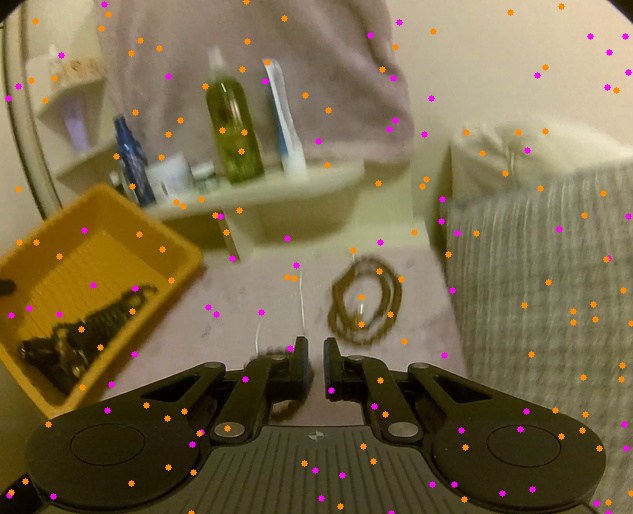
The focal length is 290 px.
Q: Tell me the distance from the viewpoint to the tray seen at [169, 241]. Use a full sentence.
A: The depth of the tray seen at [169, 241] is 35.2 centimetres.
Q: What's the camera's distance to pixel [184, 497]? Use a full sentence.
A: Pixel [184, 497] lies at roughly 3.5 centimetres from the camera.
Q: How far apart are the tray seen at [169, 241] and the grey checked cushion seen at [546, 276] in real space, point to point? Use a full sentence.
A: Measured in 3D, the distance from the tray seen at [169, 241] to the grey checked cushion seen at [546, 276] is 39.6 centimetres.
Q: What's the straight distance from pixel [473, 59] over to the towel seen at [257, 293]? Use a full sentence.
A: The distance from pixel [473, 59] to the towel seen at [257, 293] is 40.6 centimetres.
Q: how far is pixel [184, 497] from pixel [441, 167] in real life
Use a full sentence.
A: Taking depth into account, pixel [441, 167] and pixel [184, 497] are 42.5 centimetres apart.
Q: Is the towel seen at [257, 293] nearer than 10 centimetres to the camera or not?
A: No
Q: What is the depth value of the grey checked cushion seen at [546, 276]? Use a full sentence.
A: Along the camera's viewing axis, the grey checked cushion seen at [546, 276] is 14.3 centimetres out.
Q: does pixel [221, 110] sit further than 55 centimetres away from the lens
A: No
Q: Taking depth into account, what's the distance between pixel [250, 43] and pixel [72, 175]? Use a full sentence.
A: The actual distance between pixel [250, 43] and pixel [72, 175] is close to 40.1 centimetres.
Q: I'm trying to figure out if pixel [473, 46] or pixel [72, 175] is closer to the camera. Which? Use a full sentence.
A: Out of pixel [473, 46] and pixel [72, 175], closest to the camera is pixel [473, 46].
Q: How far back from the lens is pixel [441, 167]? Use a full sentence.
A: Measured from the camera, pixel [441, 167] is 36.4 centimetres away.
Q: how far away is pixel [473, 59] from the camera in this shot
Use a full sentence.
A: The range from the camera to pixel [473, 59] is 26.6 centimetres.
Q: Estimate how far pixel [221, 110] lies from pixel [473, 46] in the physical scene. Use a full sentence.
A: The straight-line distance between pixel [473, 46] and pixel [221, 110] is 33.5 centimetres.
